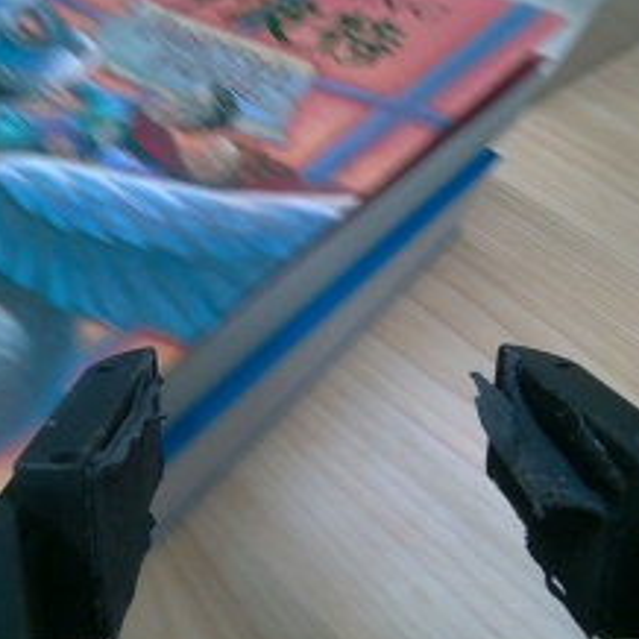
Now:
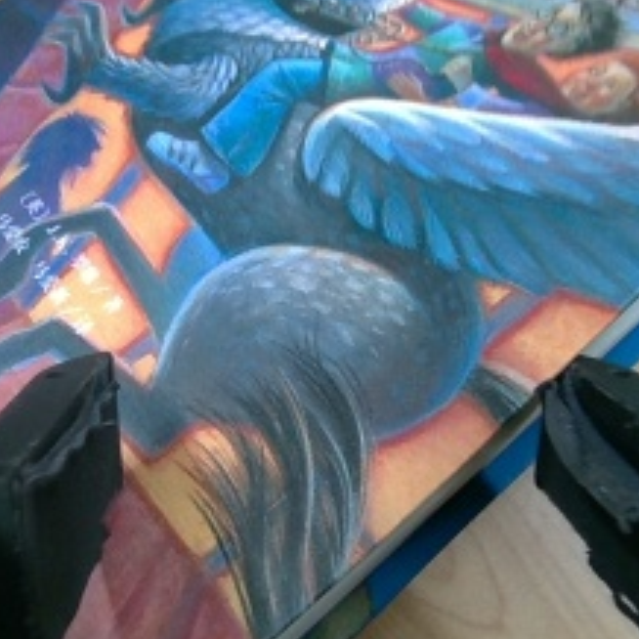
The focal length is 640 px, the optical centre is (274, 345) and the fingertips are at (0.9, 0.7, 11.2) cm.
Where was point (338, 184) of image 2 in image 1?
out of view
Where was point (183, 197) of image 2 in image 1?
out of view
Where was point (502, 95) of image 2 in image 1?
[137, 160]
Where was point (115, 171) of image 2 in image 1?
out of view
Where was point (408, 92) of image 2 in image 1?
[60, 152]
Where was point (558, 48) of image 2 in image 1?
[188, 124]
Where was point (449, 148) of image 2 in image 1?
[86, 203]
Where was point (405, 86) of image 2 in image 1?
[59, 147]
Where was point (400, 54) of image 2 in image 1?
[57, 119]
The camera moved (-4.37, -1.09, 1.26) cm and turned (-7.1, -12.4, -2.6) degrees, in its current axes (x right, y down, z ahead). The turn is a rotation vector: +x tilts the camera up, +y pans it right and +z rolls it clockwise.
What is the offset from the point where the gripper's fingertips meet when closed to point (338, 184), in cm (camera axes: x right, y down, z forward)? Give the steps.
Same point in image 1: out of view, so can't triangulate
Depth ≈ 12.7 cm
Right of the camera = (x - centre x) × depth / focal length = (338 - 274) × 12.7 / 640 = 1.3 cm
Down from the camera = (y - centre y) × depth / focal length = (184 - 345) × 12.7 / 640 = -3.2 cm
Offset = (right, down, depth) - fingertips = (1.3, -3.2, 12.7) - (0.9, 0.7, 11.2) = (0.4, -3.9, 1.5) cm
If I closed now, would that point be between the fingertips? no
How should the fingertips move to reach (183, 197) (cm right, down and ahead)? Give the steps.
Same point in image 1: out of view, so can't triangulate
Depth ≈ 13.1 cm
Right of the camera = (x - centre x) × depth / focal length = (183 - 274) × 13.1 / 640 = -1.9 cm
Down from the camera = (y - centre y) × depth / focal length = (197 - 345) × 13.1 / 640 = -3.0 cm
Offset = (right, down, depth) - fingertips = (-1.9, -3.0, 13.1) - (0.9, 0.7, 11.2) = (-2.8, -3.7, 1.9) cm
If I closed now, would that point be between the fingertips? no
